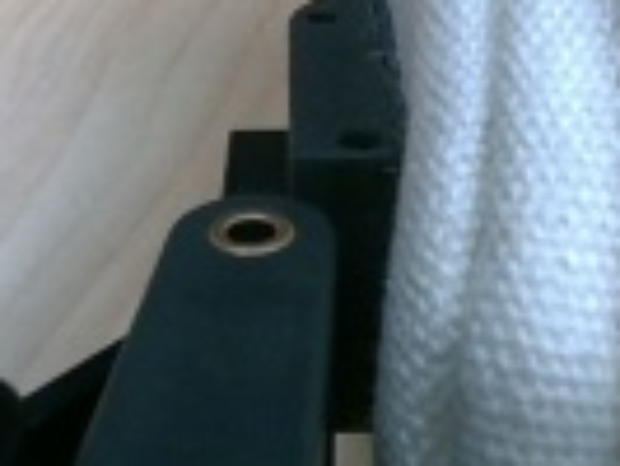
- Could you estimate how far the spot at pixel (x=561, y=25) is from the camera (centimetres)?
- Roughly 7.9 centimetres
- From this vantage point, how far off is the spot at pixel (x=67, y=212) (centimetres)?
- Roughly 24.5 centimetres
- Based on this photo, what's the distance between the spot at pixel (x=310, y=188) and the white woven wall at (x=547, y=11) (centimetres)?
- Roughly 2.4 centimetres
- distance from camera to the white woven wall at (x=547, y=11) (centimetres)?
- Roughly 8.0 centimetres
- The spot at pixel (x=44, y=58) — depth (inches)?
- Roughly 10.5 inches
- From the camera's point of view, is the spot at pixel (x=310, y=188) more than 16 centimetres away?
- No
